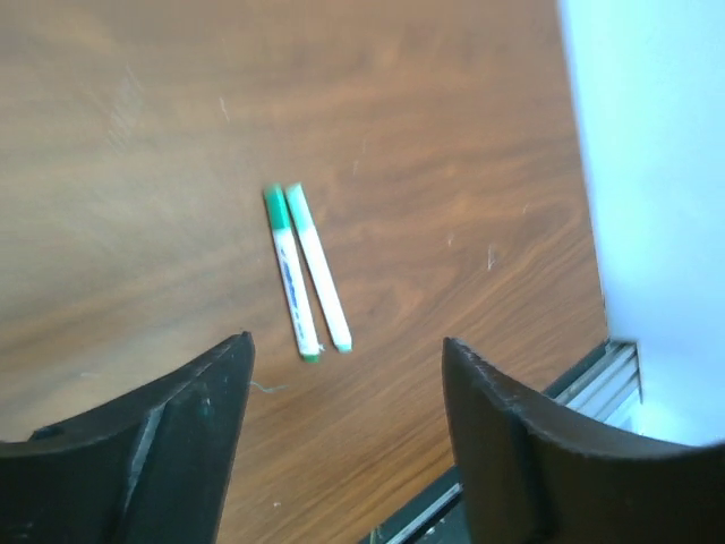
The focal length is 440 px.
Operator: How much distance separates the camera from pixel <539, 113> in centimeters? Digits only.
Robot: 51.0
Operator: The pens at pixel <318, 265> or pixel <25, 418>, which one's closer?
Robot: pixel <25, 418>
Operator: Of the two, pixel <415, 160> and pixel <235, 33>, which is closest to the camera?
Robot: pixel <235, 33>
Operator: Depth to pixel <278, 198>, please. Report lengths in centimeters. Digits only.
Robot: 29.9
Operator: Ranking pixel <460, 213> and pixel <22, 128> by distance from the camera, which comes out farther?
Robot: pixel <460, 213>
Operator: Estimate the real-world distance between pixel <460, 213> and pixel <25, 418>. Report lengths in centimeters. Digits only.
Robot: 35.5
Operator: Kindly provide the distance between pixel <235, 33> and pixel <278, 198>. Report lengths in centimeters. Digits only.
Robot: 11.2
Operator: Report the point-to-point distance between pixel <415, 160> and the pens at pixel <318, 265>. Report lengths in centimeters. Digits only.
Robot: 13.9
